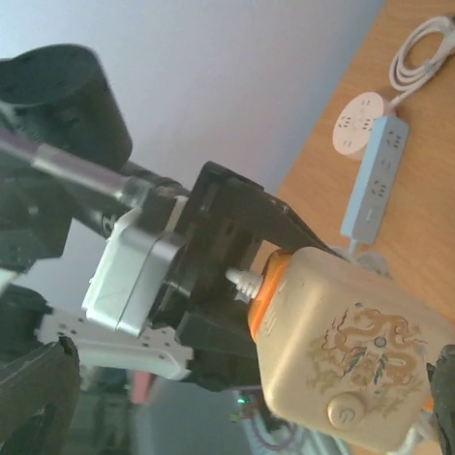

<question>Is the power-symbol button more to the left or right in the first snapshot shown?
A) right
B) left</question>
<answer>A</answer>
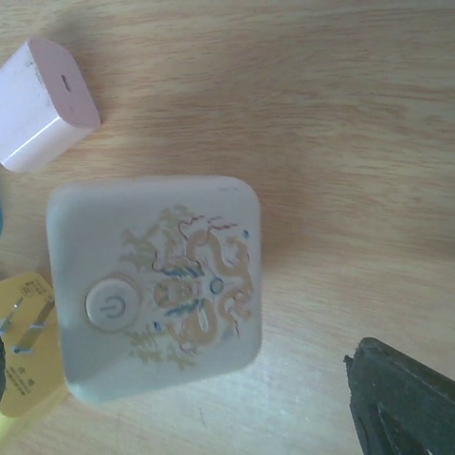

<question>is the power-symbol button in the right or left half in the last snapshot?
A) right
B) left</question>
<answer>B</answer>
